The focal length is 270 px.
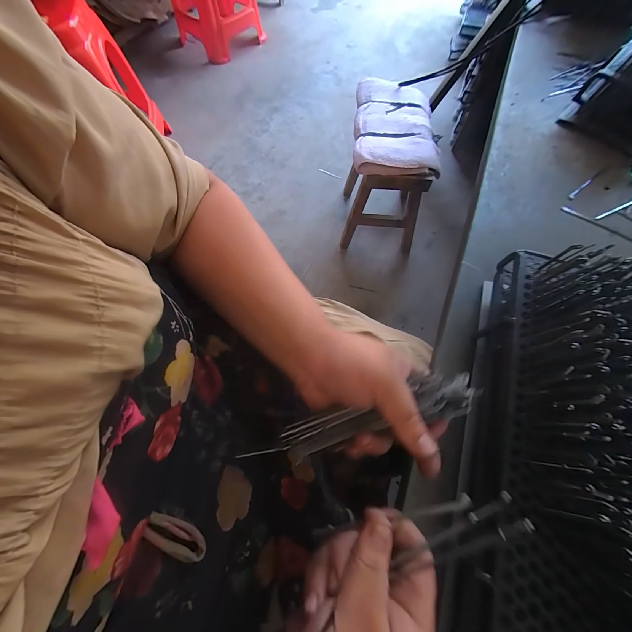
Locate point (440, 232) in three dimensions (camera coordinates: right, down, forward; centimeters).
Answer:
(40.2, -27.1, 86.6)

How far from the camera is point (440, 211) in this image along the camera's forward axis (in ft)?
2.765

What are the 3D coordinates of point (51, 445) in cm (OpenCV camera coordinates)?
(-11.9, 5.8, 12.1)

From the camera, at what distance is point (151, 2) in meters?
1.340

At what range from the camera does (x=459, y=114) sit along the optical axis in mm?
1200

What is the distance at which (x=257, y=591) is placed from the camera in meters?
0.222

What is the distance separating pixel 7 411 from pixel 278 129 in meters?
1.425

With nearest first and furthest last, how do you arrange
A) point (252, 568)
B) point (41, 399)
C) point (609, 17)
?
point (41, 399)
point (252, 568)
point (609, 17)

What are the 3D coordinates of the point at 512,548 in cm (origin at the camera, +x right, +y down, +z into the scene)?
(14.4, 17.0, 19.7)

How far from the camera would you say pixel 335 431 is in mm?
214

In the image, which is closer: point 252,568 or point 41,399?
point 41,399

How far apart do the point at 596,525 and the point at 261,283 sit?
30.2 centimetres

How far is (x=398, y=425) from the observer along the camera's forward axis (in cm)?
18.6

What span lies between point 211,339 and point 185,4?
1.864 metres

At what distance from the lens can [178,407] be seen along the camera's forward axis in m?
0.202

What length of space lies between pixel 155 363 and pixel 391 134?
806 mm

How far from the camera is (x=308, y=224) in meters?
1.138

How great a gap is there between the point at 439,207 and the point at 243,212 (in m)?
0.770

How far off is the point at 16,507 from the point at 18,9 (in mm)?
208

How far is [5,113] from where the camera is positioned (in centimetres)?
11.1

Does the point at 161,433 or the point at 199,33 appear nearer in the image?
the point at 161,433

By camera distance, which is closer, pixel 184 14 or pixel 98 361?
pixel 98 361

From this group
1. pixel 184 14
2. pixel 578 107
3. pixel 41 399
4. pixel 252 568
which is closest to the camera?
pixel 41 399
